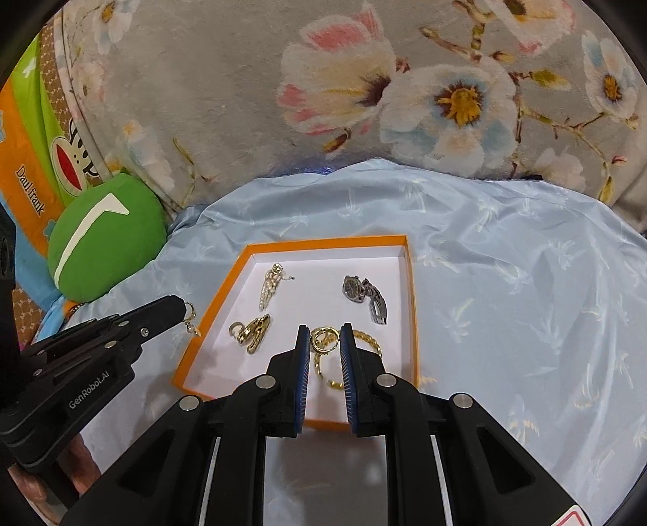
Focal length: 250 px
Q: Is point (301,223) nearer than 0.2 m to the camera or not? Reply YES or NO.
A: NO.
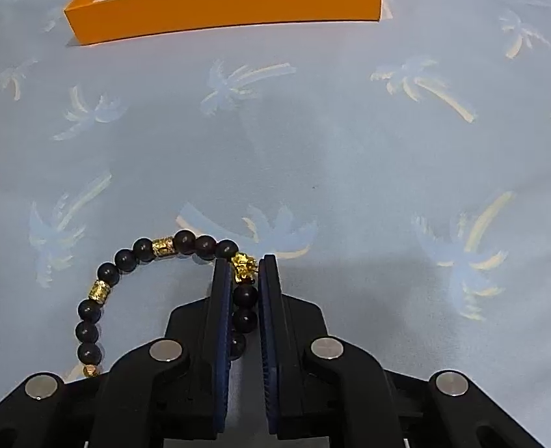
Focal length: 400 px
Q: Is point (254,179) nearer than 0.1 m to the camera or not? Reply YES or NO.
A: NO.
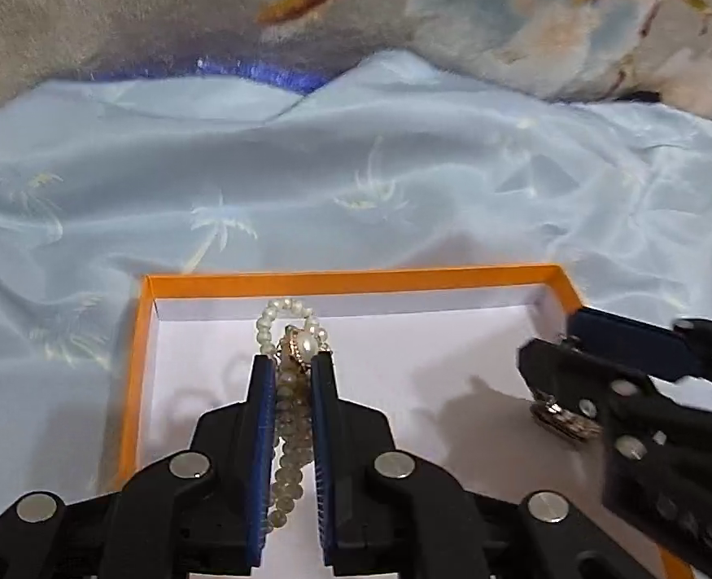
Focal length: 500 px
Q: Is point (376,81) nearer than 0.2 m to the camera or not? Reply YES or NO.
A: NO.
